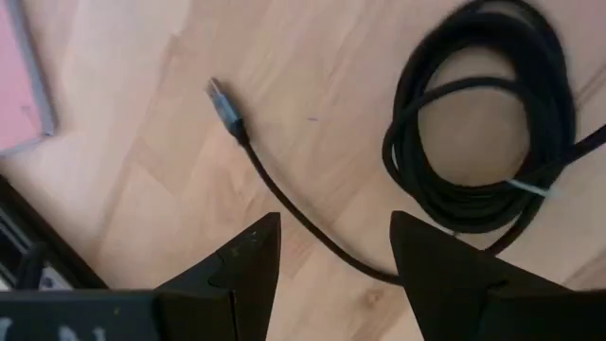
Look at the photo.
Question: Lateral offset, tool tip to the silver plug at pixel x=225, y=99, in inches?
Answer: 2.2 inches left.

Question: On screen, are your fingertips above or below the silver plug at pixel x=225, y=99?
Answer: Below.

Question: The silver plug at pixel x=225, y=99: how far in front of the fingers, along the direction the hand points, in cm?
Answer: About 8.3 centimetres.

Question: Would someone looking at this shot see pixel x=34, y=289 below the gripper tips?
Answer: Yes.

